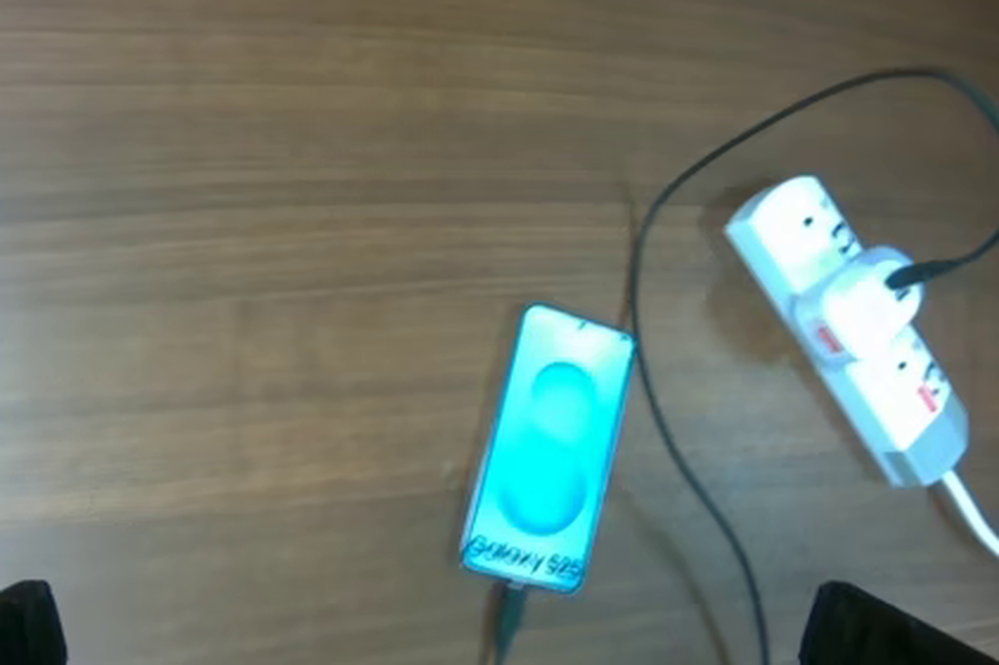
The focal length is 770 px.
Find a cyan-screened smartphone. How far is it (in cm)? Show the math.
Position in the image: (548, 457)
Edge pixels: (516, 582), (584, 320)
Size in the image = sqrt((584 - 516)^2 + (582 - 320)^2) = 271 px
Physical size: about 14.6 cm
Depth = focal length * physical size / size in the image = 770 * 14.6 / 271 = 41.5 cm
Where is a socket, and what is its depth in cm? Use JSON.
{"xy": [789, 233], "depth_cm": 45.3}
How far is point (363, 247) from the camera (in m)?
0.41
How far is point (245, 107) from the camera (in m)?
0.40
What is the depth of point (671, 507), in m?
0.44
